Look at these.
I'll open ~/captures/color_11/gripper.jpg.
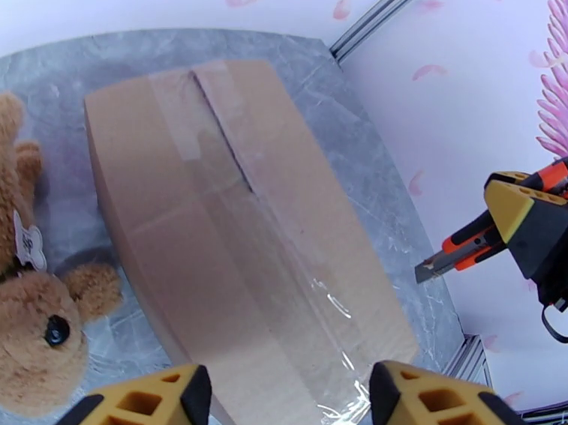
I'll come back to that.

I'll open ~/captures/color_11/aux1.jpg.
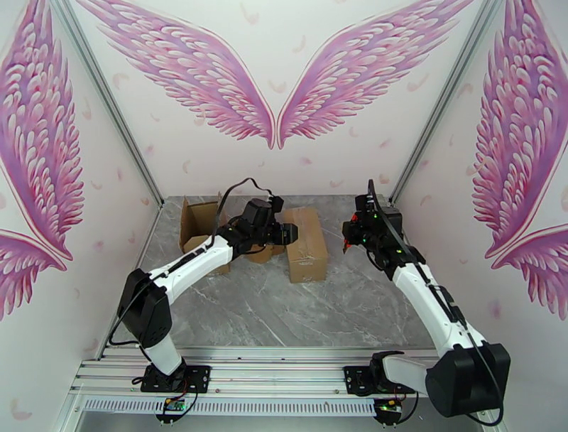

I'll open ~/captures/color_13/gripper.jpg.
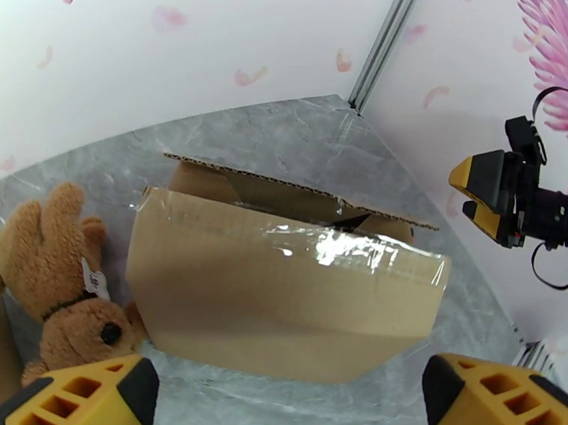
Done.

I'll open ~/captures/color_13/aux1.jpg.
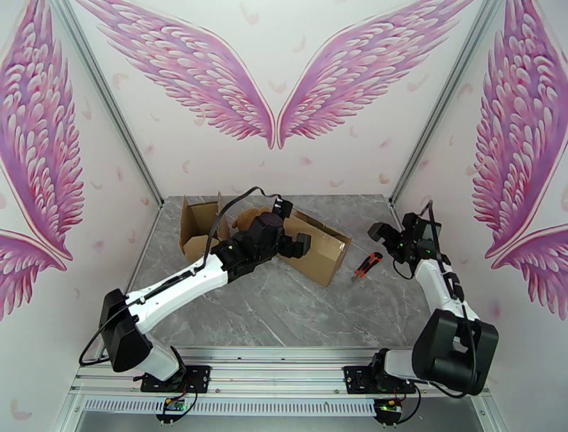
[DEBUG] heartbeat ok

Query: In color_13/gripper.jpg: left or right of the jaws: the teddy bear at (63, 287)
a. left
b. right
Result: a
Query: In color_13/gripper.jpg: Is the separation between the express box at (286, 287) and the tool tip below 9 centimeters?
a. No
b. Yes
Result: a
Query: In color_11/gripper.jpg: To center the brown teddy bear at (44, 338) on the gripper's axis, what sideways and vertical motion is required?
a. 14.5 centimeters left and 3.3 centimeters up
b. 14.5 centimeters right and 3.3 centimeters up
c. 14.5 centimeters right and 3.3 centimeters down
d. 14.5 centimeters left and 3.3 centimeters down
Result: d
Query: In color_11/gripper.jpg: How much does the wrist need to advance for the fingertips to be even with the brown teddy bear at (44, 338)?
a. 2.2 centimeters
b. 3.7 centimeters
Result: a
